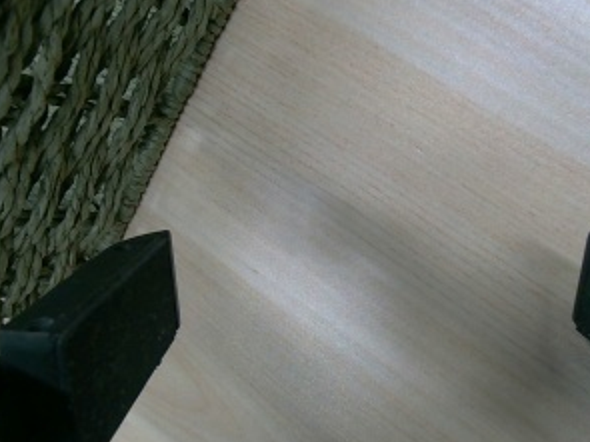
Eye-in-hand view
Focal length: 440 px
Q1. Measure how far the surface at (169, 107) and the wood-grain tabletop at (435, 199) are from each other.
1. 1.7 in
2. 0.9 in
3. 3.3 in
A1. 3

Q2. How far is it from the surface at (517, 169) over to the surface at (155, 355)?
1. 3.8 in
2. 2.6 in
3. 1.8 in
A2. 1

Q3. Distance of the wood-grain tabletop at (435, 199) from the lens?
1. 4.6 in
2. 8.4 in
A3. 1

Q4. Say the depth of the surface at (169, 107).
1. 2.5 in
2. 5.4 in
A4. 2

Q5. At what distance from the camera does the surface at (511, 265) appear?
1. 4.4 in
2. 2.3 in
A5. 1

